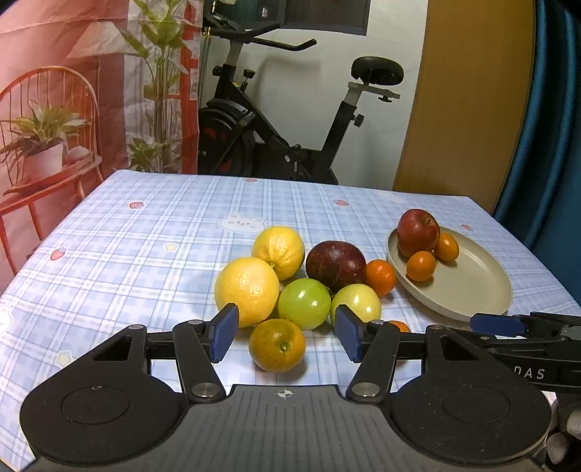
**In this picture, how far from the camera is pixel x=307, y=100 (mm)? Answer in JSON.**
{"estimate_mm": 1253}

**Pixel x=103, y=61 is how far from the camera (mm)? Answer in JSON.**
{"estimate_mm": 564}

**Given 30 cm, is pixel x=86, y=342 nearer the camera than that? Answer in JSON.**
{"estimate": true}

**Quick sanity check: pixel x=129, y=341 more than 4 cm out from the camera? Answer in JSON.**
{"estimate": true}

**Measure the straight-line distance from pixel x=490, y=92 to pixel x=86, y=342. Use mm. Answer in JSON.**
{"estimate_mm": 897}

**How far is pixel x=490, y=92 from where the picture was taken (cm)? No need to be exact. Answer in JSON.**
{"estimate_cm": 46}

